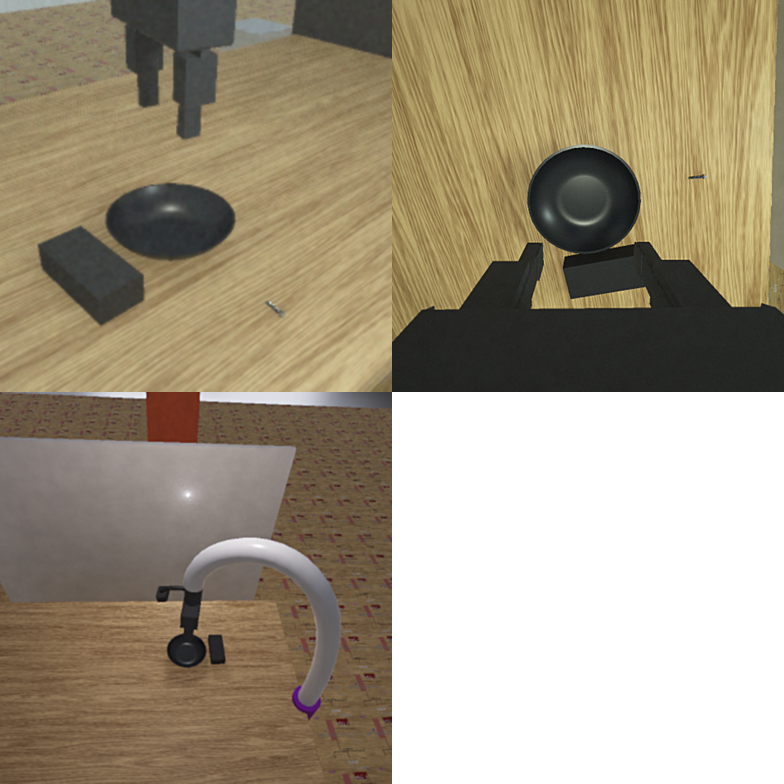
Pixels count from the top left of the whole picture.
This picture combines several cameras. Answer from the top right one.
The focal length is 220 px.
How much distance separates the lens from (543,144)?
0.936 feet

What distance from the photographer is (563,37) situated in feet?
0.839

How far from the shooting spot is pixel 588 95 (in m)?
0.272

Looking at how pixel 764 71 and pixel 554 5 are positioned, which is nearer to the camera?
pixel 554 5

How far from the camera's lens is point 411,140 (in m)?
0.281

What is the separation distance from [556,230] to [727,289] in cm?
27.2

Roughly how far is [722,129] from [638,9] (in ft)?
0.558

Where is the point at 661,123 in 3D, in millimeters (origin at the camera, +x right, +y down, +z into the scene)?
(90, -89, 281)

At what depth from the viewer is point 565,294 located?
34.3 centimetres

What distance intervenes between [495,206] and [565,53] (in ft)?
0.692

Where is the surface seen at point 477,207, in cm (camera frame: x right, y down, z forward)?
(-15.5, 1.7, 30.5)

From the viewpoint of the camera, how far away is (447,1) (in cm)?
24.5

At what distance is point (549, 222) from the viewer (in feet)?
0.973

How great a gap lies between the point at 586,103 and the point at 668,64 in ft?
0.341

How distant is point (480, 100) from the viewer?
10.66 inches

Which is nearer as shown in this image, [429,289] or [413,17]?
[413,17]
